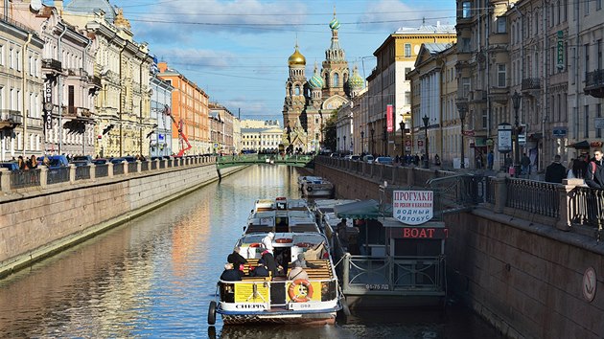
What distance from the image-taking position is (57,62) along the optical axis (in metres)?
76.9

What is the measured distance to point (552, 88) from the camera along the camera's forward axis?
59406 millimetres

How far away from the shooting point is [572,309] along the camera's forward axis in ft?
64.7

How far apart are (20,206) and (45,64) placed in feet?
133

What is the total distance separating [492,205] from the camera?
28234 mm

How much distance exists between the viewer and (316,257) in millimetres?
29797

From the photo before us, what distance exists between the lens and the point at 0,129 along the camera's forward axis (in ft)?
210

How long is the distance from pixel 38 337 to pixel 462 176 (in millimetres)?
13338

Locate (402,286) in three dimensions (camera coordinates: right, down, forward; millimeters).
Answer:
(2859, 3352, 28641)

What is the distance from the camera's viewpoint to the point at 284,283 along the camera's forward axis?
2611 cm

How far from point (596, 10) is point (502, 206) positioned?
84.9 feet

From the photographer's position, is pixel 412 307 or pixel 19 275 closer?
pixel 412 307

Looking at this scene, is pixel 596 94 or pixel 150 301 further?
pixel 596 94

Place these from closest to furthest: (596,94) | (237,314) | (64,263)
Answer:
(237,314), (64,263), (596,94)

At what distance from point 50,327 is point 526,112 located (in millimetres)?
45145

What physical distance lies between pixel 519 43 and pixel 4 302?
4554cm

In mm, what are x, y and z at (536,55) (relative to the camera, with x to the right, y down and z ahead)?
(14738, -7203, 63094)

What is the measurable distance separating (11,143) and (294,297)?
4556 centimetres

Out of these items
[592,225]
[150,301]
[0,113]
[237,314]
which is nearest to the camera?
[592,225]

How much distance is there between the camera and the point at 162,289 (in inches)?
1351

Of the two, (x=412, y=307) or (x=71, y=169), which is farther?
(x=71, y=169)

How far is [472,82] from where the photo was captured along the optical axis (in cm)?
7806

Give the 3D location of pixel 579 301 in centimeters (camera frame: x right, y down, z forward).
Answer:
(537, 255, 1941)
